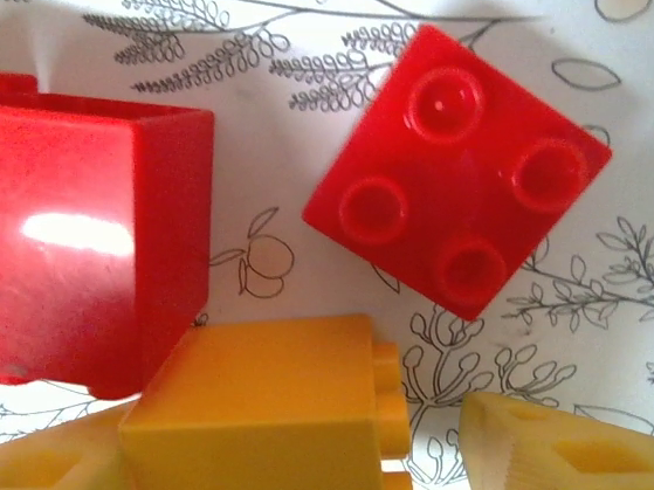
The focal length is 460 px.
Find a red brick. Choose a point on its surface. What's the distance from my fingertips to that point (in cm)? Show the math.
Where the fingertips would meet: pixel (318, 415), depth: about 9.3 cm
Red brick: pixel (64, 243), depth: about 5.9 cm
Ahead = object depth - fingertip depth = 5.9 - 9.3 = -3.4 cm
Right of the fingertips: about -3.4 cm
Down from the fingertips: about -3.5 cm
Total distance = sqrt(ahead^2 + right^2 + down^2) = sqrt((-3.4)^2 + (-3.4)^2 + (-3.5)^2) = 5.9 cm
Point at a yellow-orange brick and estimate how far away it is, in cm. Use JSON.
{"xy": [256, 423], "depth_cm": 6.6}
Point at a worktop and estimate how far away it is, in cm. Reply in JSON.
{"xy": [321, 115], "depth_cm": 8.1}
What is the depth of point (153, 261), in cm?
6.5
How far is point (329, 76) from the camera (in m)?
0.078
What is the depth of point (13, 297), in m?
0.062
